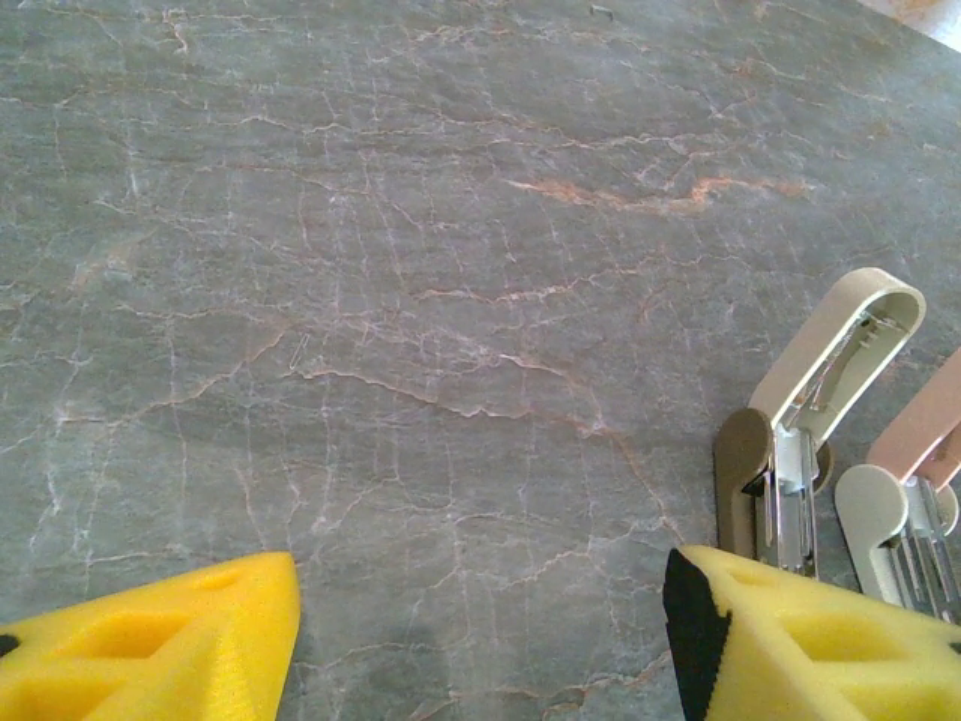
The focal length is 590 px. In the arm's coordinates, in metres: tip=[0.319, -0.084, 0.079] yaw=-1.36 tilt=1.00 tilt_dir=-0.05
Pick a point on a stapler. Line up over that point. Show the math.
Stapler: at (829, 361)
Going straight down, the gripper lands at: (383, 619)
Error right in the image ≈ 0.127 m
Error up in the image ≈ 0.075 m
Image right, in the arm's axes = (cos(yaw), sin(yaw)) = (cos(-1.36), sin(-1.36)) = (0.209, -0.978)
Image up, in the arm's axes = (-sin(yaw), cos(yaw)) = (0.978, 0.209)
Move = error right · image right + error up · image up = 0.127 · (0.209, -0.978) + 0.075 · (0.978, 0.209) = (0.100, -0.109) m
New position = tip + move = (0.319, -0.084) + (0.100, -0.109) = (0.419, -0.193) m
Distance to move = √(0.100² + (-0.109)²) = 0.148 m
Lined up to begin with (within 0.02 m)? 0.148 ≥ 0.02, so no
